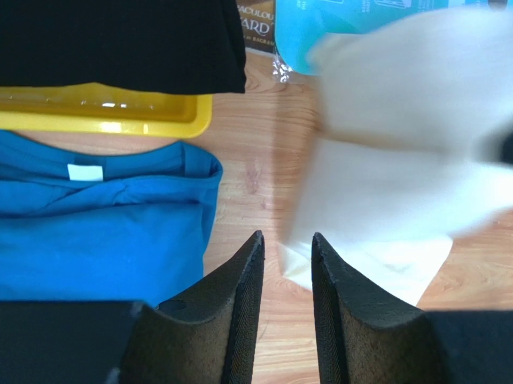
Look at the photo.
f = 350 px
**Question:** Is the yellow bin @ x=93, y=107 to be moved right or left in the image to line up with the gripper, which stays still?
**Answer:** right

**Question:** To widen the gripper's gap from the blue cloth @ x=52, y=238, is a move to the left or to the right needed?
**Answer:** right

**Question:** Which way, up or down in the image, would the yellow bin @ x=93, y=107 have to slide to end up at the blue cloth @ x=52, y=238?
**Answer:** down

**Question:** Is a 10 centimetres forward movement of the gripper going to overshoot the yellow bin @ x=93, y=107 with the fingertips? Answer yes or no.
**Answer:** no

